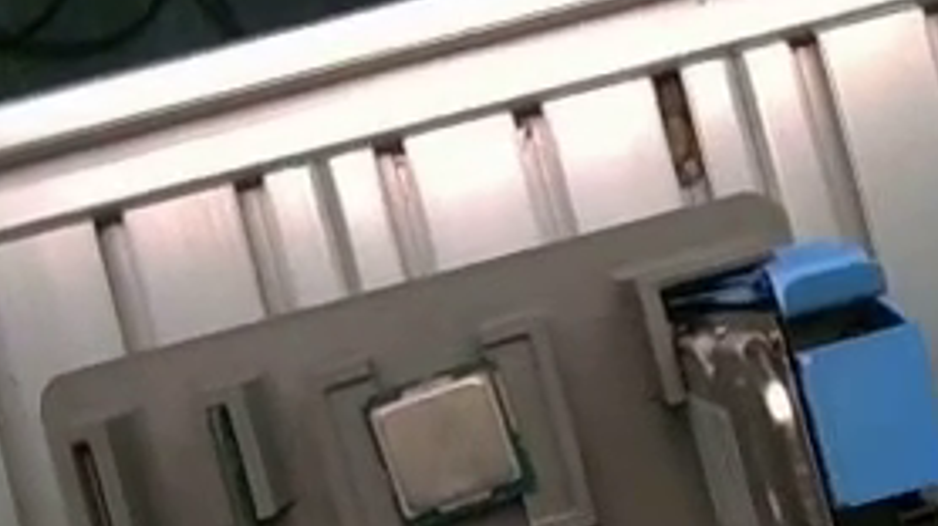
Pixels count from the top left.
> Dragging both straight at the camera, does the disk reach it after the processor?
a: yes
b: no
b
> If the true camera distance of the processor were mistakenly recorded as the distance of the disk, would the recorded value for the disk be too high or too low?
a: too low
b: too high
b
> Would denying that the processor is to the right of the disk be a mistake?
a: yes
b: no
b
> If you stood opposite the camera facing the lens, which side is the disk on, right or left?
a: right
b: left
b
